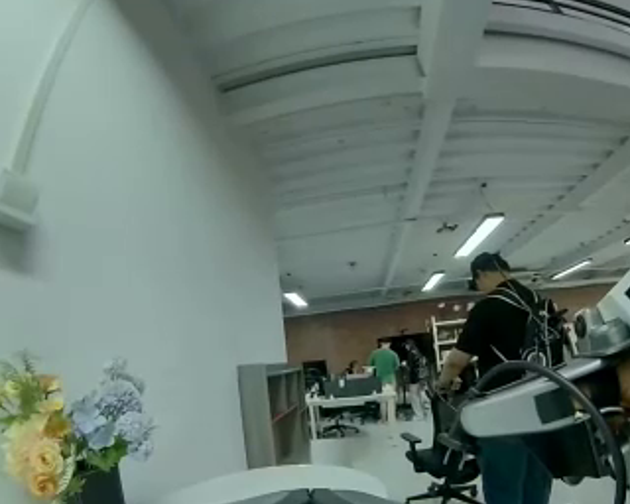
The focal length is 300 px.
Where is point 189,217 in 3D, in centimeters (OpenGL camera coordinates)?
(-47.8, 14.9, -113.6)

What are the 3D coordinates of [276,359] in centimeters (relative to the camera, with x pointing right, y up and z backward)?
(-27.0, -73.4, -195.1)

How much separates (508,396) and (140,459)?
470mm

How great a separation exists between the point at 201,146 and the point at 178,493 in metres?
1.366

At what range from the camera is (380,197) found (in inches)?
130.07

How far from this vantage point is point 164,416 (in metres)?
0.687

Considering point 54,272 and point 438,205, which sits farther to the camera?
point 438,205

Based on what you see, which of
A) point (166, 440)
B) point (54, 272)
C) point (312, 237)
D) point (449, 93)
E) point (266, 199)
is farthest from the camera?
point (312, 237)

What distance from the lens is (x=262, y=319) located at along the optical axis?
5.993ft

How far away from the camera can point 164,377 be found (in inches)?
29.48

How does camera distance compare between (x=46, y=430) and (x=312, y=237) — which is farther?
(x=312, y=237)

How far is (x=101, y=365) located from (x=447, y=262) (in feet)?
17.018

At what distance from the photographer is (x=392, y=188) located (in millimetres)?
3160

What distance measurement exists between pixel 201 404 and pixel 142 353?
0.349m

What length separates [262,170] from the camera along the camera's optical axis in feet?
8.436

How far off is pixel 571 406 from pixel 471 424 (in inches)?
2.61

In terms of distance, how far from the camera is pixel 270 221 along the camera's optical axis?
2.528 metres

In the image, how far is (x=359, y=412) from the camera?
4788 millimetres

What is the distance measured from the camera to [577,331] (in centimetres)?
18.5

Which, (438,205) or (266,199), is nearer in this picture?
(266,199)

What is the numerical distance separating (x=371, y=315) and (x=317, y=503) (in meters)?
5.116

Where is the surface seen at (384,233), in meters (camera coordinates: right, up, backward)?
(0.936, 0.271, -4.071)

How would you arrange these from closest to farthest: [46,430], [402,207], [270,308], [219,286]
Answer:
1. [46,430]
2. [219,286]
3. [270,308]
4. [402,207]
